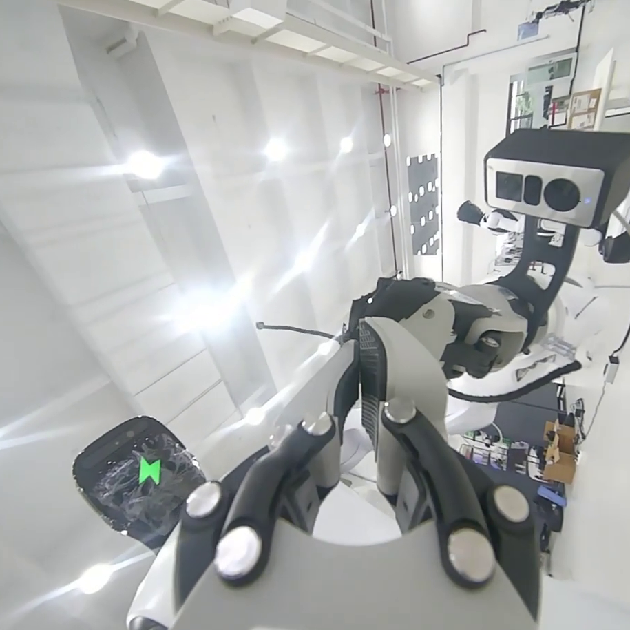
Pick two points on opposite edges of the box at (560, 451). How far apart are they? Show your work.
Actual span ≈ 76.1 cm
Opposite edges: (559, 481), (561, 425)
Span in the image = √((561 − 559)² + (481 − 425)²) = 56 px
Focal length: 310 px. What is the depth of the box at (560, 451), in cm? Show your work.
Distance = focal length × actual span / span in the image = 310 × 76.1 / 56 = 421.3 cm
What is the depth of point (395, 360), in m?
0.099
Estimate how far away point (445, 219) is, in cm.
717.4
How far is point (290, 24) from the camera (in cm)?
441.9
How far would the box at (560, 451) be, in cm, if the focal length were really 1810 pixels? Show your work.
Distance = focal length × actual span / span in the image = 1810 × 76.1 / 56 = 2459.7 cm
